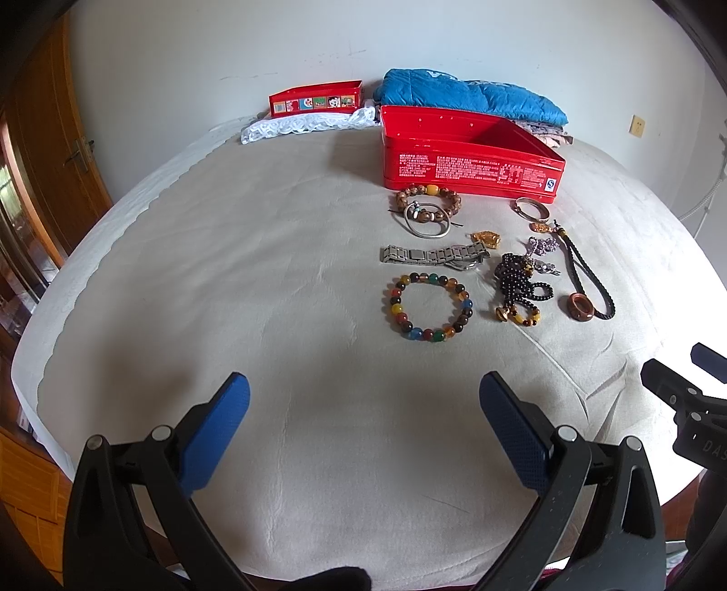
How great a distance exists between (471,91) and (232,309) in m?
0.663

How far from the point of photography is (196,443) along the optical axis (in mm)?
63

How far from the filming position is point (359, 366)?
0.176m

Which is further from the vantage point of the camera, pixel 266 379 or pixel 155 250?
pixel 155 250

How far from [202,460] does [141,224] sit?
1.436ft

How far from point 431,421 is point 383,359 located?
5.1 centimetres

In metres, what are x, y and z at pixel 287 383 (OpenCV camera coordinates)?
(-0.050, 0.054, 0.169)

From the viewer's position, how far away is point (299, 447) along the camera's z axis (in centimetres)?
14.2

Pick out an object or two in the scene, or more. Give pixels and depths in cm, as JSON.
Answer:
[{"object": "bed", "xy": [227, 318], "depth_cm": 20.4}]

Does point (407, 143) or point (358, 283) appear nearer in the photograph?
point (358, 283)

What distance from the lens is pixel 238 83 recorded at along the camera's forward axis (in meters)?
0.663

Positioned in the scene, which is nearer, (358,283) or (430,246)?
(358,283)

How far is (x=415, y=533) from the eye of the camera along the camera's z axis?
0.107 metres

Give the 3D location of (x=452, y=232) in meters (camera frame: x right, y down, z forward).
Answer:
(0.087, -0.066, 0.265)

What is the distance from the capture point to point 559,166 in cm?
27.1

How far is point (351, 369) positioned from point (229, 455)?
9.7 centimetres

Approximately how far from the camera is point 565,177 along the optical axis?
1.281 ft

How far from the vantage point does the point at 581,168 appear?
44.0cm
